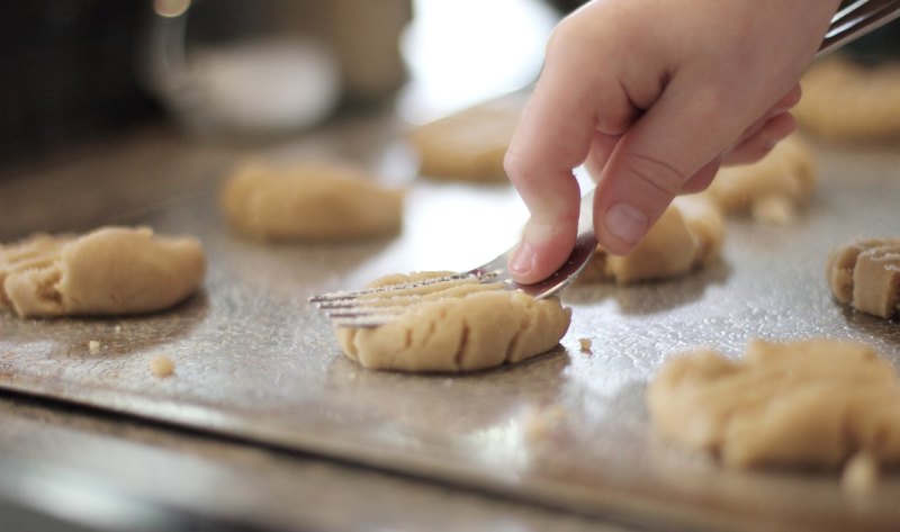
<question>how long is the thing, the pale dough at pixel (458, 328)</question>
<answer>54 mm</answer>
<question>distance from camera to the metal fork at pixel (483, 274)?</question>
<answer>384 mm</answer>
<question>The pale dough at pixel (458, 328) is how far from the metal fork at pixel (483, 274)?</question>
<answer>36 mm</answer>
